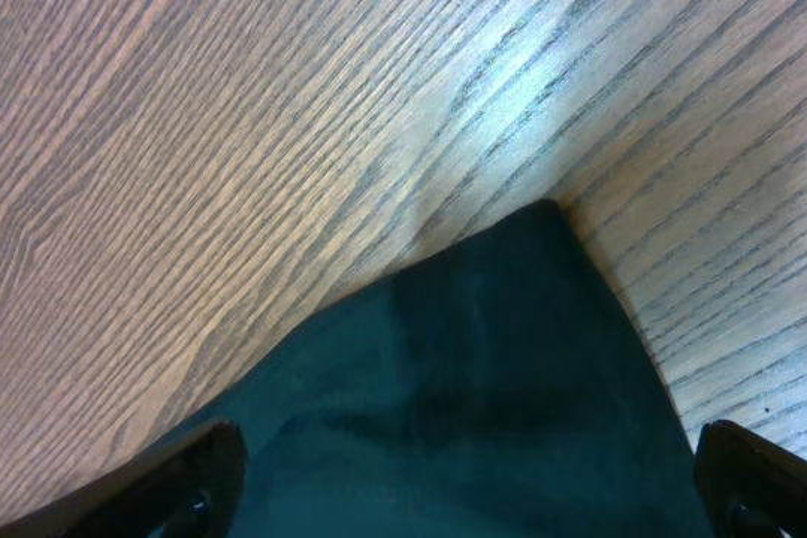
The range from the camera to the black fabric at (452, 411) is 181 millimeters.
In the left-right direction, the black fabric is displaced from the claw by 7 millimeters left.
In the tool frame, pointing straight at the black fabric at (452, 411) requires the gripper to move down.
